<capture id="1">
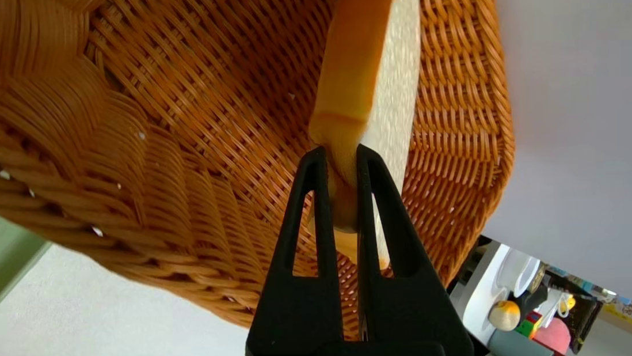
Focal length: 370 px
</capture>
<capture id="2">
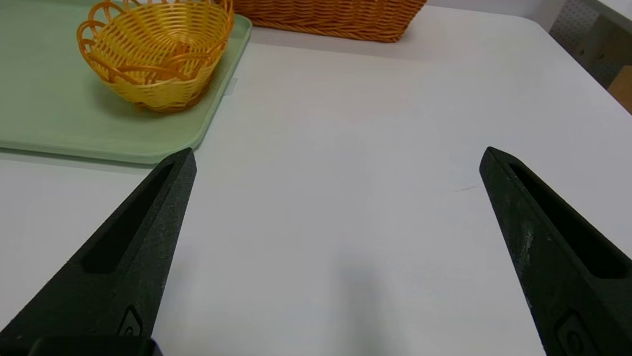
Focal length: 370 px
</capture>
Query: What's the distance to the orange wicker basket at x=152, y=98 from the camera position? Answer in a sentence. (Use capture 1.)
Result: The camera sees the orange wicker basket at x=152, y=98 at a depth of 16.8 centimeters.
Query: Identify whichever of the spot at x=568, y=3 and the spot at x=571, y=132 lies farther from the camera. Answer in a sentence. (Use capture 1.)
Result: Of the spot at x=568, y=3 and the spot at x=571, y=132, the more distant from the viewpoint is the spot at x=571, y=132.
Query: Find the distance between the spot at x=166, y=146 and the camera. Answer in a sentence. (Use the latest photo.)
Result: The scene depth at the spot at x=166, y=146 is 26.8 centimeters.
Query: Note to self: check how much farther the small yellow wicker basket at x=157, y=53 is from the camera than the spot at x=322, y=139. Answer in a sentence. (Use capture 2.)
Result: The front-to-back separation from the spot at x=322, y=139 back to the small yellow wicker basket at x=157, y=53 is 4.6 centimeters.
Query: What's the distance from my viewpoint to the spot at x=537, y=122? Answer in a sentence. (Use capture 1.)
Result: The range from the camera to the spot at x=537, y=122 is 26.0 centimeters.
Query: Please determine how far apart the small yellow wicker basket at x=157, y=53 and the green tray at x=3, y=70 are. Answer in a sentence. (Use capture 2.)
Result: Measured point to point, the small yellow wicker basket at x=157, y=53 and the green tray at x=3, y=70 are 13.4 centimeters apart.
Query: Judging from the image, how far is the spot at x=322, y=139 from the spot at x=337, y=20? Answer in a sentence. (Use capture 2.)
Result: Between the spot at x=322, y=139 and the spot at x=337, y=20, the distance is 19.9 centimeters.
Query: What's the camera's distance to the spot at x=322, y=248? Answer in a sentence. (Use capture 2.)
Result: Looking through the camera, the spot at x=322, y=248 is about 22.0 centimeters away.
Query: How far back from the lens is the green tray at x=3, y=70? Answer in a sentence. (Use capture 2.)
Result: The distance between the camera and the green tray at x=3, y=70 comes out to 32.0 centimeters.
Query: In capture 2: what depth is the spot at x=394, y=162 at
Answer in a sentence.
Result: The spot at x=394, y=162 is at a depth of 28.4 centimeters.
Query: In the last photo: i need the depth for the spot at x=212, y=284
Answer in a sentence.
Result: The spot at x=212, y=284 has a depth from the camera of 19.5 centimeters.
